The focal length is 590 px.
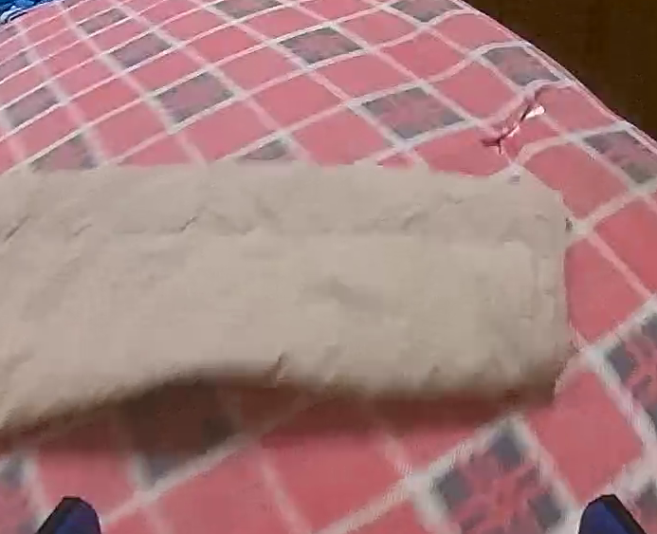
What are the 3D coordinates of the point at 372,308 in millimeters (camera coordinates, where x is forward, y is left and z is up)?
(220, -17, -16)

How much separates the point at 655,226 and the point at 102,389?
26.5cm

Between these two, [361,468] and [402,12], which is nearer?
[361,468]

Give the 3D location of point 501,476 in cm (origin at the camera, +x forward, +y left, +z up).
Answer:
(19.9, -6.4, -7.7)

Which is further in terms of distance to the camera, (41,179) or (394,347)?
(41,179)

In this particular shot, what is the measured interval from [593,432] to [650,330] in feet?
0.192

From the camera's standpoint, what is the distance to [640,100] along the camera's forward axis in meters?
1.228

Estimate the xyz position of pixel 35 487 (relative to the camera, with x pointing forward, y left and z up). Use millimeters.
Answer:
(208, 124, -89)

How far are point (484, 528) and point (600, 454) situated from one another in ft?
0.182

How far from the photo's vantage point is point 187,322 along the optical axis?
0.715 ft

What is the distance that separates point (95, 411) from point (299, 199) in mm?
131

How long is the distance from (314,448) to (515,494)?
78 mm

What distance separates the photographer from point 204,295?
22.9 cm

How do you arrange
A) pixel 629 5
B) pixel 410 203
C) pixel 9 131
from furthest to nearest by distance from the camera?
pixel 629 5 > pixel 9 131 > pixel 410 203

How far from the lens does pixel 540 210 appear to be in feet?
0.811

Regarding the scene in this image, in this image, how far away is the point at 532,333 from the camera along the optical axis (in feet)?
0.687

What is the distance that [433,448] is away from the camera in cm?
20.8

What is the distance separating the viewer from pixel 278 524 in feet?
0.639

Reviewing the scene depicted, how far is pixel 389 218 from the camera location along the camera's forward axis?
0.250 meters

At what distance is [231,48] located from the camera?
1.285ft

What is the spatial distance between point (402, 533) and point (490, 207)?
0.467ft

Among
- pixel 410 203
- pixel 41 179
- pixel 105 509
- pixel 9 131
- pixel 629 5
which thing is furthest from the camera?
pixel 629 5

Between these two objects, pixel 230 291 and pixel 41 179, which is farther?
pixel 41 179
